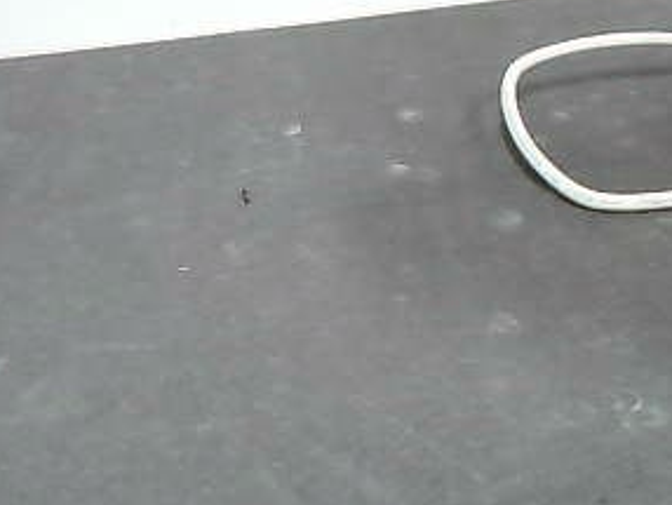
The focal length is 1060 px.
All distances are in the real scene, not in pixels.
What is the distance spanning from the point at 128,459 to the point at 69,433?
0.028 metres

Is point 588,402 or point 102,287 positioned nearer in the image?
point 588,402

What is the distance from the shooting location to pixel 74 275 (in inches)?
18.38

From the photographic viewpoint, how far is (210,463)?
1.119ft

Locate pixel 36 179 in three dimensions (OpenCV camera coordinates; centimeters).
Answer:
(-15.6, -3.7, 56.7)

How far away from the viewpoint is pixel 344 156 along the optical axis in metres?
0.556

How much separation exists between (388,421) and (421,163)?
21.3 centimetres

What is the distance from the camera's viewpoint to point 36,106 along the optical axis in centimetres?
66.9

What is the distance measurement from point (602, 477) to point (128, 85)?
46.2cm

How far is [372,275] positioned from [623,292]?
101mm

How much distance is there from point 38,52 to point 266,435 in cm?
49.7

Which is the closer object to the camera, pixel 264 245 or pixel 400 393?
pixel 400 393

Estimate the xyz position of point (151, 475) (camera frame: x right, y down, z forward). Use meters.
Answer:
(-0.059, 0.072, 0.339)

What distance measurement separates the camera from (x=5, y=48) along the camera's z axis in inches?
30.01

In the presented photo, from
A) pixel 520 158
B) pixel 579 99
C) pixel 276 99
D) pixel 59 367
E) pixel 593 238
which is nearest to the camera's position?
pixel 59 367

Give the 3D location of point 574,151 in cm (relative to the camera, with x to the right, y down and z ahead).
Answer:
(11.8, -5.0, 53.1)

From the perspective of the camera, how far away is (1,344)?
1.383ft

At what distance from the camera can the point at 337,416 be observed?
35.6 cm

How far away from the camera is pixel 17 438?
364 mm

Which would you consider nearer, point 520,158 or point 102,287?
point 102,287

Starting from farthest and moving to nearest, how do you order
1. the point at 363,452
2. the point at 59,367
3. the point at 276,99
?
the point at 276,99 → the point at 59,367 → the point at 363,452

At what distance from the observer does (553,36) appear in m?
0.690

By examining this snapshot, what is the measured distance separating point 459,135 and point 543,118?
1.88 inches
